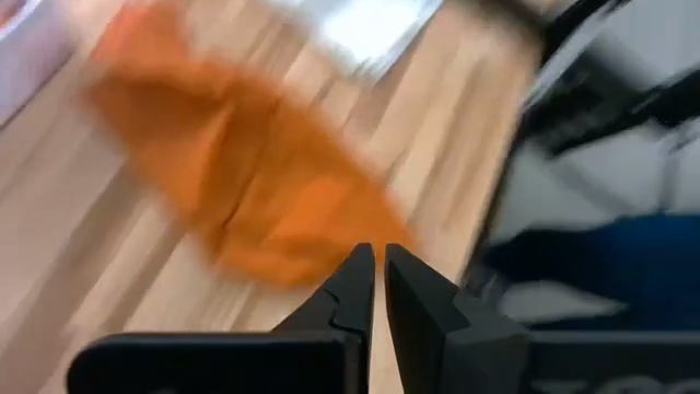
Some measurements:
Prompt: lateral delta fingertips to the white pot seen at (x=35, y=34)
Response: Left: 30.7 cm

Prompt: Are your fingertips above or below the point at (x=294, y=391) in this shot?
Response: Above

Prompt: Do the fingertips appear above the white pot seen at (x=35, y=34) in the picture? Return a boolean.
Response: False

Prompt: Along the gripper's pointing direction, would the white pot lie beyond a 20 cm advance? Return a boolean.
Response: True

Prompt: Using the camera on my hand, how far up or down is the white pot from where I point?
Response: Up: 8.9 cm

